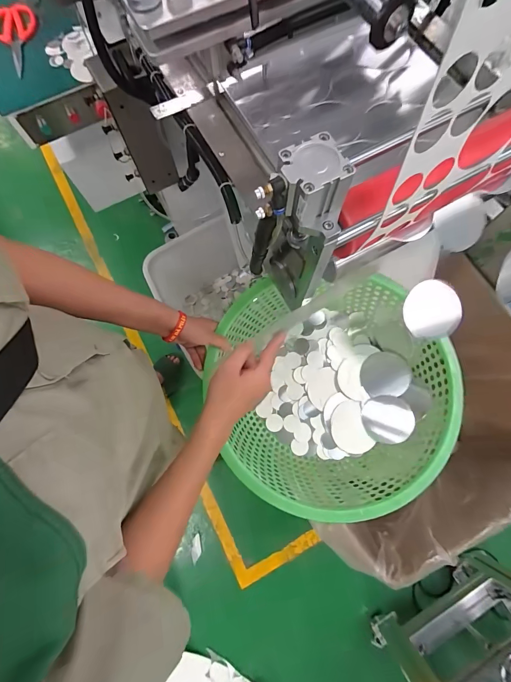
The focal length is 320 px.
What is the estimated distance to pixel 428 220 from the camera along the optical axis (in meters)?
0.49

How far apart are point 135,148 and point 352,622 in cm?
203.0

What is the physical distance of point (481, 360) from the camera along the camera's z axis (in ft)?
2.73

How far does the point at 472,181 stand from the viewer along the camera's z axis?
40.7 centimetres

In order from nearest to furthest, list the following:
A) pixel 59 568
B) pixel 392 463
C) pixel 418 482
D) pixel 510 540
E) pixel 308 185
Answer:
1. pixel 59 568
2. pixel 308 185
3. pixel 418 482
4. pixel 392 463
5. pixel 510 540

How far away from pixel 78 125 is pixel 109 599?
3.349 ft

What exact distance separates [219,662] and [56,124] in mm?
1782

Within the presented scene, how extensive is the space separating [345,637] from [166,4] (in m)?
2.07

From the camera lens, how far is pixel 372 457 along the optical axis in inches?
24.31

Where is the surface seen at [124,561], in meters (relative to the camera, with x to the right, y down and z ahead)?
(-0.134, 0.227, 0.330)

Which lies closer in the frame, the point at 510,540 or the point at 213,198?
the point at 213,198

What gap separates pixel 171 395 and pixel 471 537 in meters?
1.17

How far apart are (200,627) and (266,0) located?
7.764 feet

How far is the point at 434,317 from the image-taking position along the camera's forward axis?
0.53 m

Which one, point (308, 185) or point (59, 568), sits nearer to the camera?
point (59, 568)

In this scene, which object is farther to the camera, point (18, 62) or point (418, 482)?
point (18, 62)

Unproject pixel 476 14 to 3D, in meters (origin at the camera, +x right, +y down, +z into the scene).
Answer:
(0.140, -0.206, 0.203)

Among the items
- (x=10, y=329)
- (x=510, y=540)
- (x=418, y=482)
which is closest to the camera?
(x=10, y=329)

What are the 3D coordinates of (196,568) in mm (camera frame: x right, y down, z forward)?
(-357, 1386, 1957)

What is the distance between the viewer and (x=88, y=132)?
908 mm

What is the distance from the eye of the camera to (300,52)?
0.60 metres

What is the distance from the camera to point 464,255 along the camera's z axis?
2.425ft

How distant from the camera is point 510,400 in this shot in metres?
0.80
